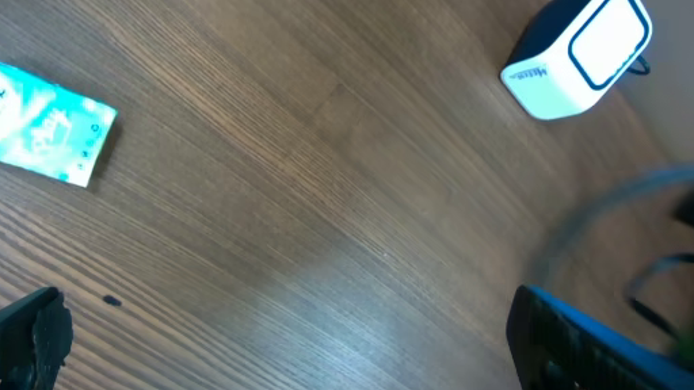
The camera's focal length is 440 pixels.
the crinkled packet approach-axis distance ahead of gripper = 16.2 centimeters
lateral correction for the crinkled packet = Left
